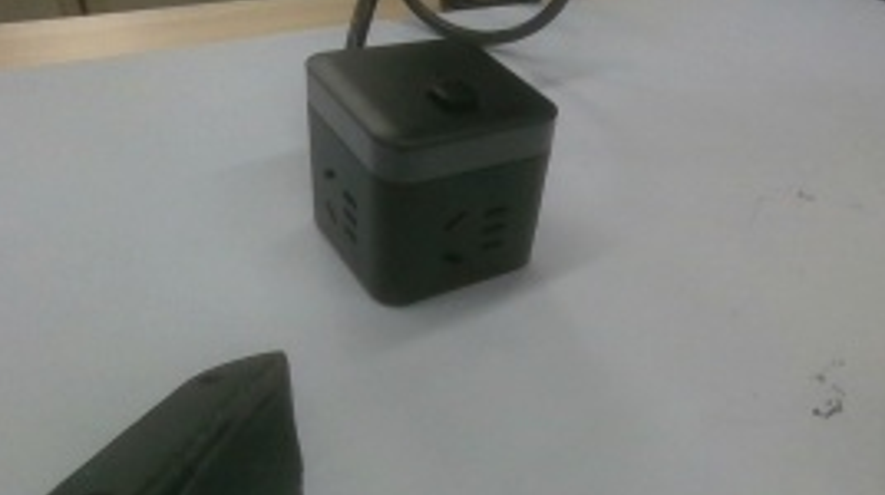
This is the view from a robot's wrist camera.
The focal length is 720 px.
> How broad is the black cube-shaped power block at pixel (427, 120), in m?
0.075 meters
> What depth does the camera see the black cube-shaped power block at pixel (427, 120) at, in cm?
19.4 centimeters
